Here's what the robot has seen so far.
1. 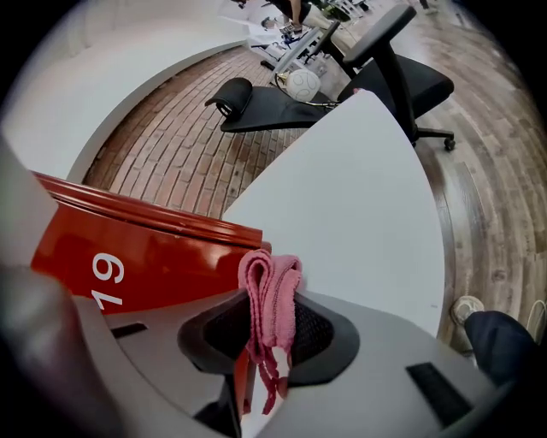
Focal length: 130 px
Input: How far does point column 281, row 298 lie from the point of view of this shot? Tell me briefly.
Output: It's 0.085 meters away.
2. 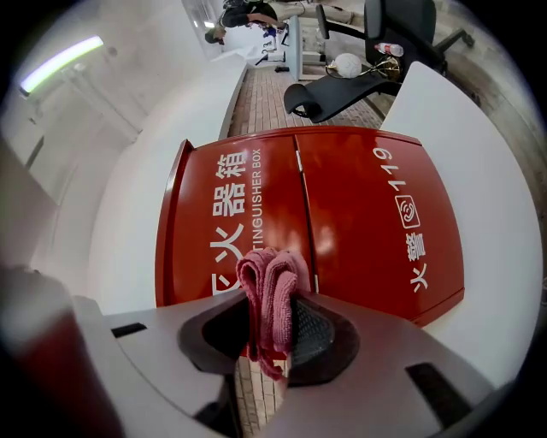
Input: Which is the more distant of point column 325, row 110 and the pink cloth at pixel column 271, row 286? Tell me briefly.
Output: Point column 325, row 110 is the farther one.
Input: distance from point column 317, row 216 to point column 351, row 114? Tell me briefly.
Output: Straight line: 1.327 meters.
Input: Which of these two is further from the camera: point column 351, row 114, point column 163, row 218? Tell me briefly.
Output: Looks like point column 351, row 114.
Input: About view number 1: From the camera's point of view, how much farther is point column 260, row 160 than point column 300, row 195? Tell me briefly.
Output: 0.606 meters.
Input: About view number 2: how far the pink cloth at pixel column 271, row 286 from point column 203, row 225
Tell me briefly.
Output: About 0.120 meters.
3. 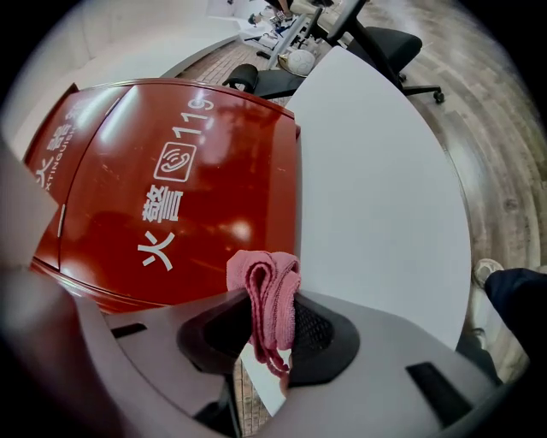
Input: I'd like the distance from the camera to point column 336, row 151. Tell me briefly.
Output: Close to 0.141 meters.
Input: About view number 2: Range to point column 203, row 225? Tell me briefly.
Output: The camera is 0.157 meters from point column 203, row 225.
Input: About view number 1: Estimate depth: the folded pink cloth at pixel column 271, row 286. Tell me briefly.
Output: That's 0.089 meters.
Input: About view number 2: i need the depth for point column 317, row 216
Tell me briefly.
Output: Maybe 0.145 meters.
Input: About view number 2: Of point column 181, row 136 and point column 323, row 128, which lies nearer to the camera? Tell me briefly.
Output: It looks like point column 323, row 128 is nearer.
